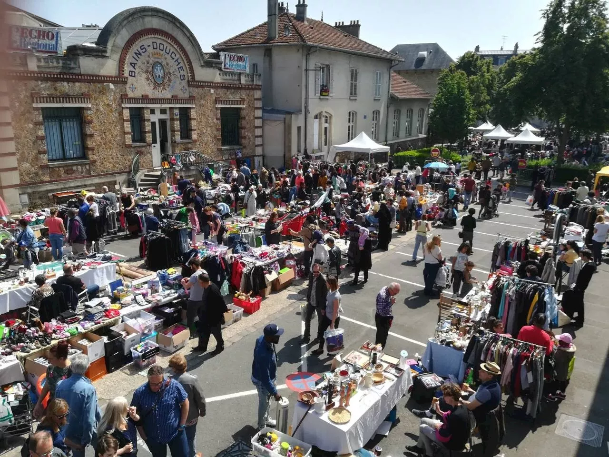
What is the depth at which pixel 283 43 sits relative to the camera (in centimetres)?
2725

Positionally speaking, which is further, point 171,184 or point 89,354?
point 171,184

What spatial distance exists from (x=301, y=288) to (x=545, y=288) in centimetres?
577

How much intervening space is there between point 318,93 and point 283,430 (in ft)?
83.7

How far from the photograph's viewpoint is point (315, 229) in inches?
469

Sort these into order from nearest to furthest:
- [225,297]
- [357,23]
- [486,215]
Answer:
[225,297] → [486,215] → [357,23]

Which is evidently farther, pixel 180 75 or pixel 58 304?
pixel 180 75

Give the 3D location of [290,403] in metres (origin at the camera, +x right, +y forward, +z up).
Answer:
(-0.22, 7.36, -2.86)

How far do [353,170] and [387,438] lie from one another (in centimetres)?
1999

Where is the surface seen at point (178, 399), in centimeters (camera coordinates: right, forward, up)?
(-145, 517, -197)

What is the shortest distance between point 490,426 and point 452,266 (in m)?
5.26

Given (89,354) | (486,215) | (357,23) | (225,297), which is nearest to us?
(89,354)

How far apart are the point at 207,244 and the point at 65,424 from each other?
7101mm

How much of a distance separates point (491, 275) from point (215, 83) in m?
18.2

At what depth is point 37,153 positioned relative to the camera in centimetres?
1688

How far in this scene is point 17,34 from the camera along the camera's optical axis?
1009 mm

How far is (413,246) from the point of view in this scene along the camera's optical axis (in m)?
15.8

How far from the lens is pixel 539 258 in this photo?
1160cm

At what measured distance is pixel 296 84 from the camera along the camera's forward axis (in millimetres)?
27875

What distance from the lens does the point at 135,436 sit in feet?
16.8

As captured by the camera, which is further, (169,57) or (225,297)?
(169,57)

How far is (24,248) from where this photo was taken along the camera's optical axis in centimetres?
1121

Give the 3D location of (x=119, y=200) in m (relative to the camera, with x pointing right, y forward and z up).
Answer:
(-7.37, 17.89, 1.11)
